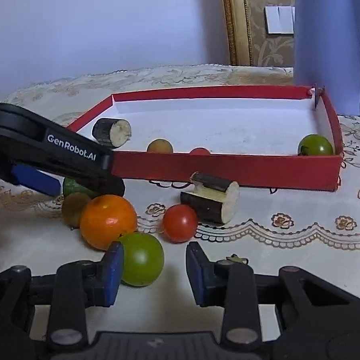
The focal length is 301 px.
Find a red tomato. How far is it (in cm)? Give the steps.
Pixel: (179, 224)
Opposite edges: (175, 243), (184, 204)
Size in pixels = √((184 - 175)² + (243 - 204)²) = 40 px
Actual size ≈ 2.9 cm
Distance = focal length × actual size / size in pixels = 301 × 2.9 / 40 = 21.8 cm
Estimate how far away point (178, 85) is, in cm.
57.7
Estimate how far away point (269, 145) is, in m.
0.312
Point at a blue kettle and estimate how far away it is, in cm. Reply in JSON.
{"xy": [339, 31], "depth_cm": 30.9}
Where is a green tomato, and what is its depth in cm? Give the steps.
Pixel: (141, 259)
Opposite edges: (141, 232), (143, 287)
Size in pixels = √((143 - 141)² + (287 - 232)²) = 55 px
Actual size ≈ 3.5 cm
Distance = focal length × actual size / size in pixels = 301 × 3.5 / 55 = 19.2 cm
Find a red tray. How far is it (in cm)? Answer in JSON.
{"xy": [222, 167], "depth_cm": 25.6}
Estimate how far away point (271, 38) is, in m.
0.822
